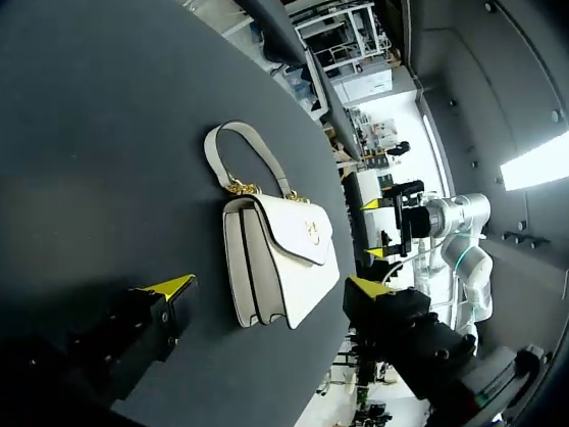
Operator: What distance is the surface at (151, 105) from the camera at? Give it in inches. Tell me briefly.
Robot: Estimated at 6.0 inches.
Operator: Depth estimate for the surface at (238, 376), please. Give it in inches. Tell me briefly.
Robot: 7.2 inches from the camera.
Operator: In three-dimensional space, how far apart are the surface at (121, 249) and the surface at (399, 79)? Give it in inches. Tell me briefly.
Robot: 238.5 inches
Operator: I want to know how far the surface at (121, 249) is from the camera. Give it in inches. Tell me briefly.
Robot: It's 4.6 inches away.
Operator: hey which is further back, the surface at (118, 242) or the surface at (399, 79)
Tell me briefly.
Robot: Farther: the surface at (399, 79)
Operator: Guess how far the surface at (431, 69) is from the lens. Give it in inches. Tell me briefly.
Robot: It's about 131.4 inches away.
Operator: For the log: distance between the surface at (217, 384) and the surface at (431, 69)? Give it in inches. Tell me briefly.
Robot: It comes to 233.9 inches.
